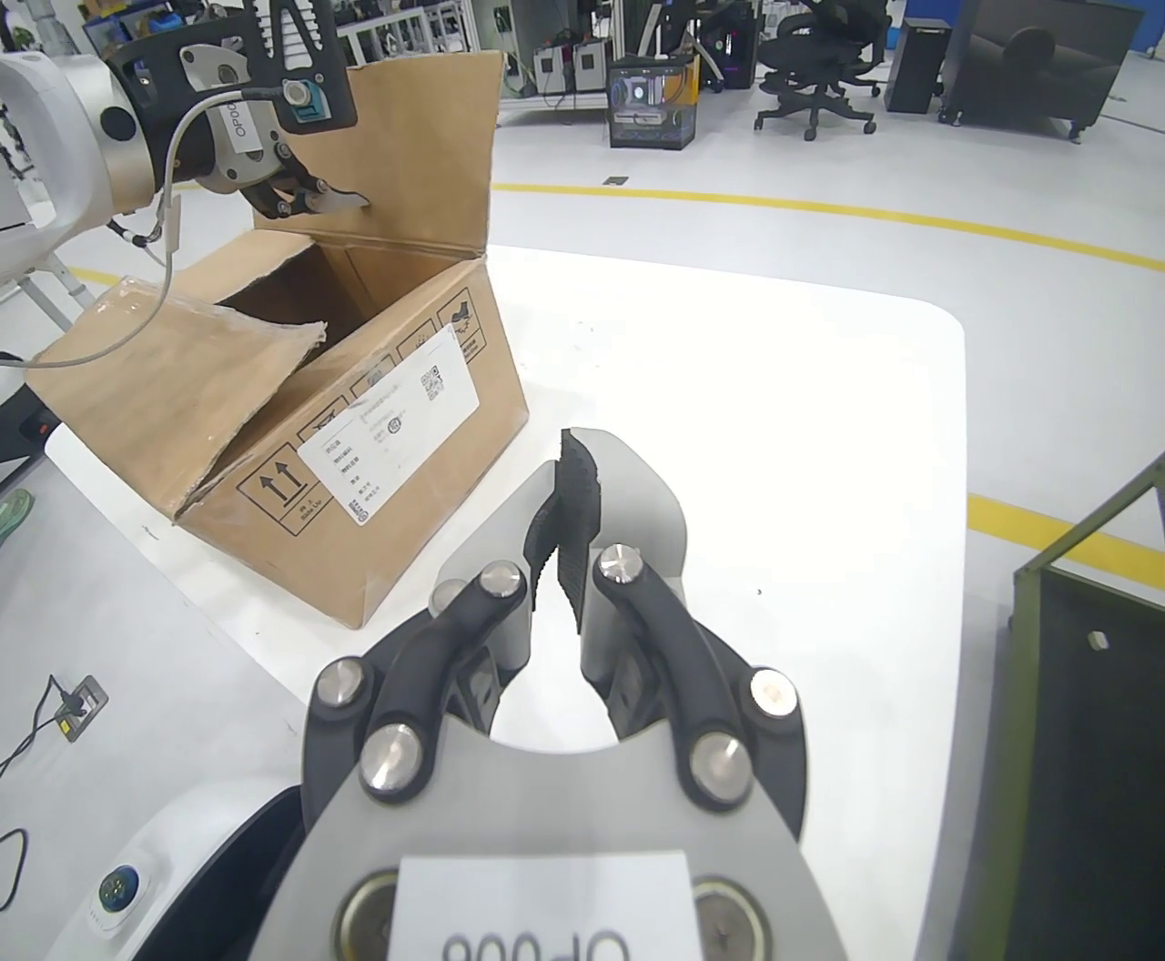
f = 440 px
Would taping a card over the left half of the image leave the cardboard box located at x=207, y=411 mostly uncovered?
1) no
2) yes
1)
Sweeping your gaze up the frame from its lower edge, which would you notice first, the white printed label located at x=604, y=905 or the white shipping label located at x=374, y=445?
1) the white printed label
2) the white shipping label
1)
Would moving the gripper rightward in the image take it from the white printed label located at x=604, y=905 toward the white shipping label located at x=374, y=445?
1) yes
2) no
2)
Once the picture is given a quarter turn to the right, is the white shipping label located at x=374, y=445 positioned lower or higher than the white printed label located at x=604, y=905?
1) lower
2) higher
2)
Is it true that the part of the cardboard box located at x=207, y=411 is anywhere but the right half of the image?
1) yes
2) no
1)
